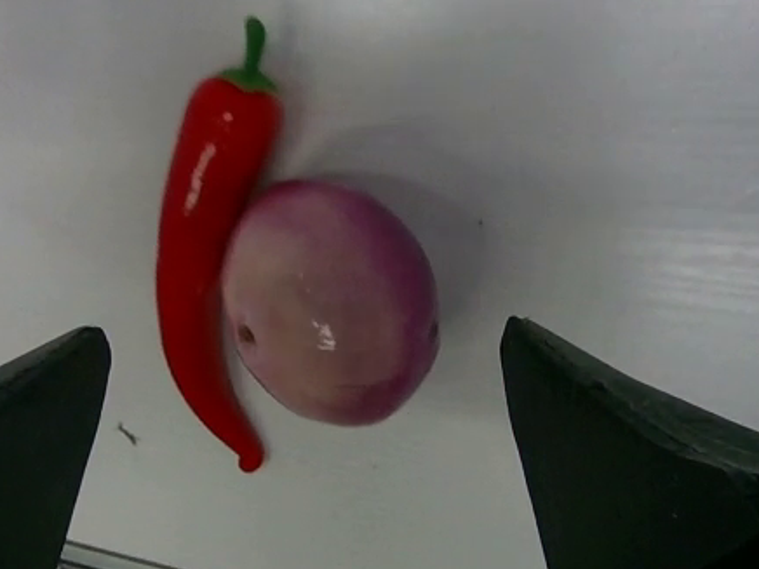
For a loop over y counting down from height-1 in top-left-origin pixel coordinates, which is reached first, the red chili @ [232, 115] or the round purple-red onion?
the round purple-red onion
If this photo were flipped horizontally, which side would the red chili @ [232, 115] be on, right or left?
right
